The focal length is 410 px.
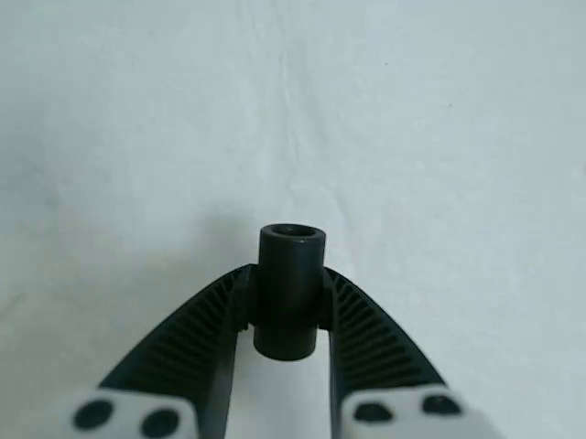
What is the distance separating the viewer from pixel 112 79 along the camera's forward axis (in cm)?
16.4

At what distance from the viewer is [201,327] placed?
10.1cm

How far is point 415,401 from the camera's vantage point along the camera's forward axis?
0.073m

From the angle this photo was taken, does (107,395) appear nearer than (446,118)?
Yes

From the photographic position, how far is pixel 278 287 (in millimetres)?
120

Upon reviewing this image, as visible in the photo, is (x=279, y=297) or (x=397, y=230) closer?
(x=279, y=297)

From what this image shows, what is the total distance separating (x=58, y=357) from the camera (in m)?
0.149

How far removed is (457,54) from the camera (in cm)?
16.3

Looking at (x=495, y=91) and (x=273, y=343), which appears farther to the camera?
(x=495, y=91)

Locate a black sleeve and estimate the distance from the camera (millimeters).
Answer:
(291, 245), 117 millimeters

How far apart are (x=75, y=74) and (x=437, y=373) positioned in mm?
168

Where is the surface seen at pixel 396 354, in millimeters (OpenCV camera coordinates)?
(21, 30, 91)

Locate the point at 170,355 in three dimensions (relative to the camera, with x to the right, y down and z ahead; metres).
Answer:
(-0.029, 0.030, 0.091)

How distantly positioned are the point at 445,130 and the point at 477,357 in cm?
8.4

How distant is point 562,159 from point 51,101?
0.198 metres

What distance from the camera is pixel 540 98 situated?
0.524 ft

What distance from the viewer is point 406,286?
151 mm

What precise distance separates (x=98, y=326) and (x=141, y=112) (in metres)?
0.082
